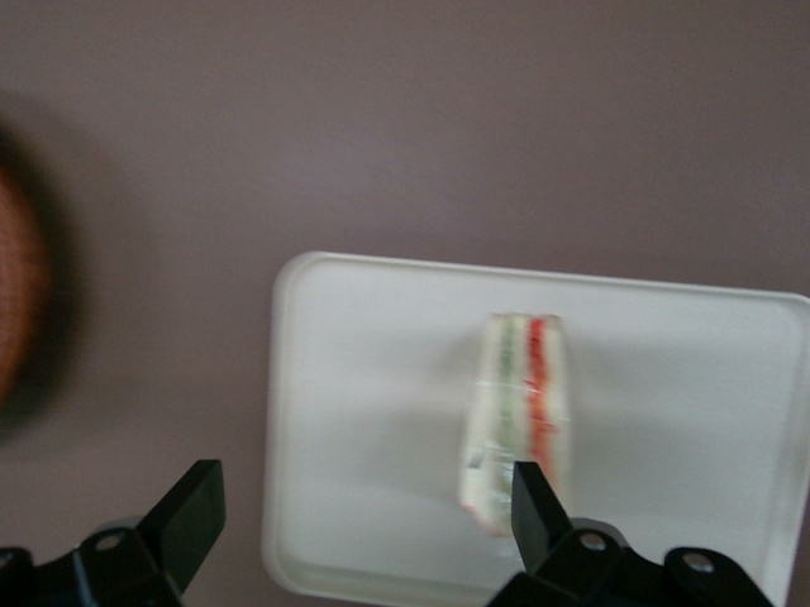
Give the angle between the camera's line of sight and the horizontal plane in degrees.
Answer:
81
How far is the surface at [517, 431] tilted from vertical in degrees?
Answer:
83
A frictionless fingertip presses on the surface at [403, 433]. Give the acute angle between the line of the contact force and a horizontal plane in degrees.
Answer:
90
